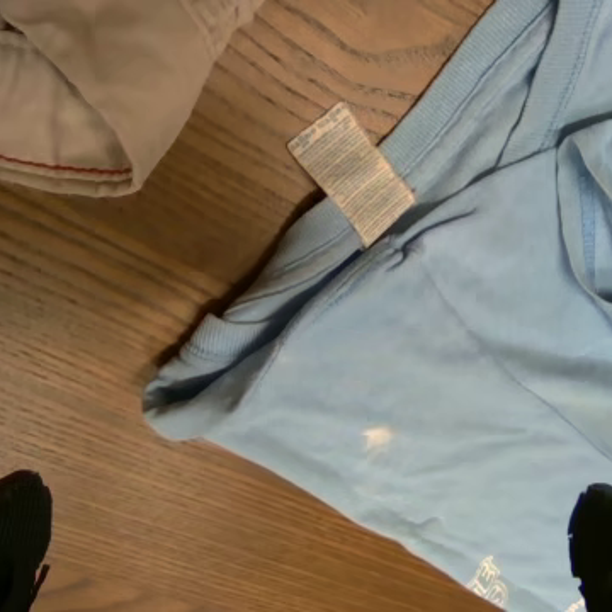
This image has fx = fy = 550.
The forward distance from the fingertips along the gripper's pointing direction to the blue cloth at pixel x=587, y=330 is 6 inches.
The lateral correction needed for the blue cloth is to the right.
